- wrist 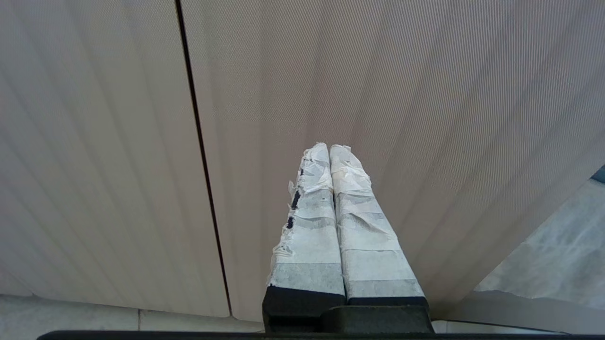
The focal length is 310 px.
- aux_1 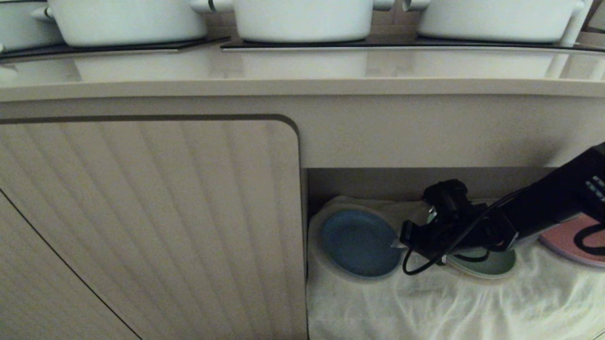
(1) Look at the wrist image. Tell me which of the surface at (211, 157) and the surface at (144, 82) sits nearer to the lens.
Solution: The surface at (144, 82).
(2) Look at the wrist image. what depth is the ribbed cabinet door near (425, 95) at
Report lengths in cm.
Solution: About 26.0 cm.
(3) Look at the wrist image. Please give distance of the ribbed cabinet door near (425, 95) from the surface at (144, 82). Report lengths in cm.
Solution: About 24.1 cm.
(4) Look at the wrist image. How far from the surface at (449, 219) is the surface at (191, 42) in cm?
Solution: About 33.3 cm.
